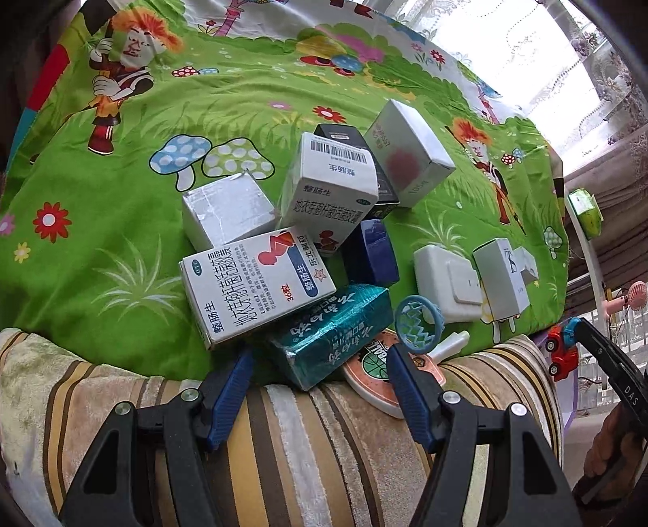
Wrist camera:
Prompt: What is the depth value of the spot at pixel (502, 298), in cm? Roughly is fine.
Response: about 21 centimetres

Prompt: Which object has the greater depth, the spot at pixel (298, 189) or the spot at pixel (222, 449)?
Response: the spot at pixel (298, 189)

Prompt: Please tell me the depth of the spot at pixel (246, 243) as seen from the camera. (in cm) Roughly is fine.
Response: about 11 centimetres

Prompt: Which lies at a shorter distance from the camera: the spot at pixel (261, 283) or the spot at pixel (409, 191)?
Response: the spot at pixel (261, 283)

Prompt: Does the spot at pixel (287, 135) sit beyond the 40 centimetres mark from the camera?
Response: nope

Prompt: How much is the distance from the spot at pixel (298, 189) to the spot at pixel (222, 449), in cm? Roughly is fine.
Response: about 12 centimetres

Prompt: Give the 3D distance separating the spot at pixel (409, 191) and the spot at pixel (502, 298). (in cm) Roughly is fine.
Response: about 15 centimetres

